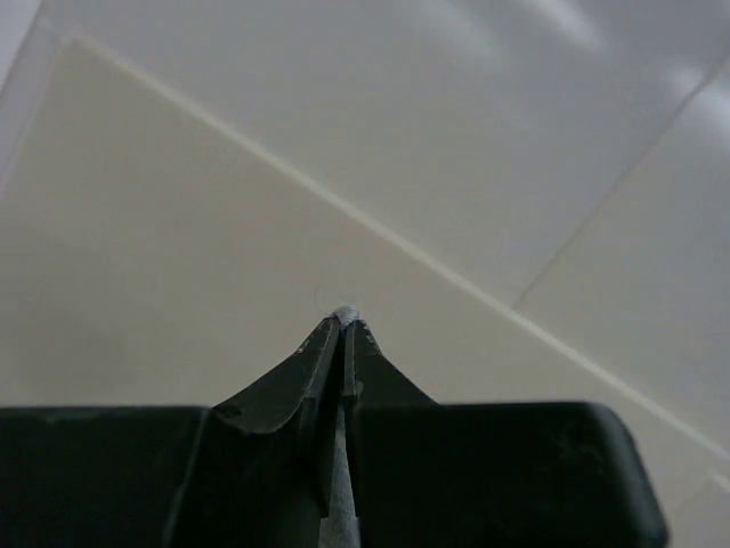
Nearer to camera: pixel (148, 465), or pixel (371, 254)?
pixel (148, 465)
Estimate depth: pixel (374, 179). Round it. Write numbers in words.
twenty-one inches
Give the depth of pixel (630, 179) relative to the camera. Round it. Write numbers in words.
twenty-two inches
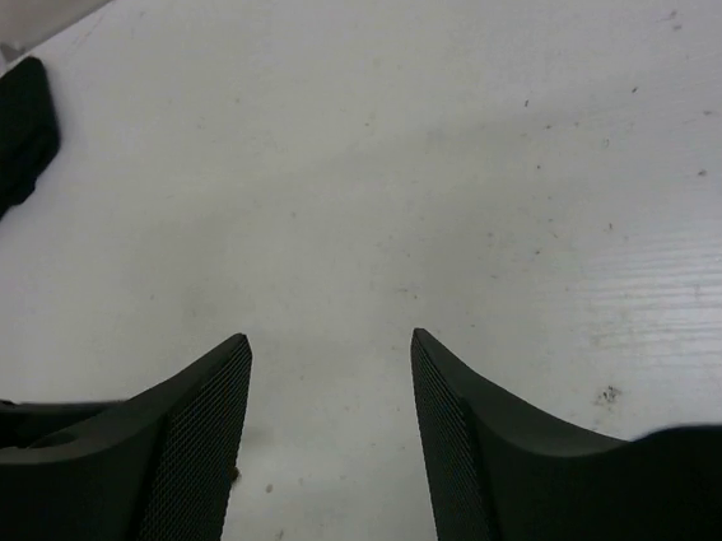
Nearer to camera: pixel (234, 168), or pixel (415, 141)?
pixel (415, 141)
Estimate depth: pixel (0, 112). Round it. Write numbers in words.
twenty-two inches
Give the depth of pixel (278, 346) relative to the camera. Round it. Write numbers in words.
thirteen inches
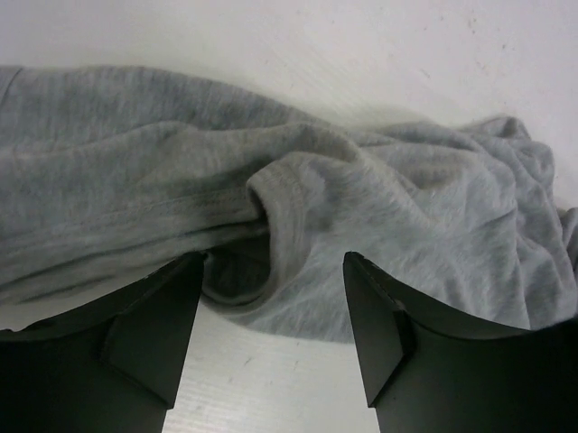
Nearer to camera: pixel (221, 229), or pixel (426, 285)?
pixel (221, 229)
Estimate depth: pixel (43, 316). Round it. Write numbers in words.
five inches
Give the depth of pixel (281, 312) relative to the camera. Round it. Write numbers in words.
seven inches
